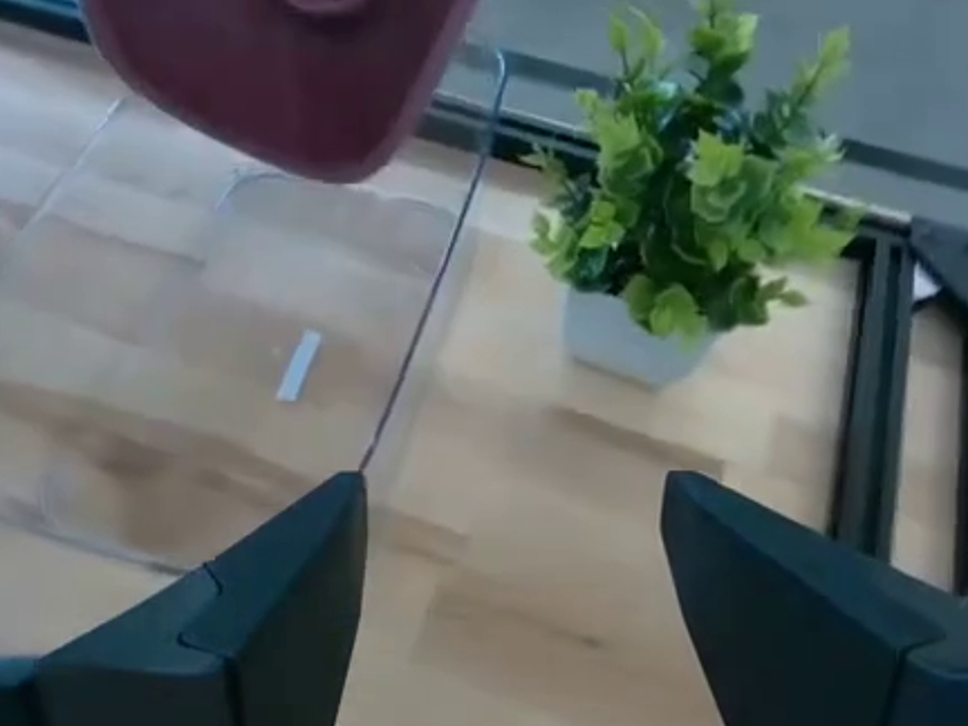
**how far is the green leafy potted plant @ (673, 231) away from the gripper tips
A) 0.37 m B) 0.19 m**
B

**how far is the maroon hat @ (294, 68) away from the gripper tips
A) 0.17 m B) 0.40 m C) 0.11 m D) 0.26 m**
D

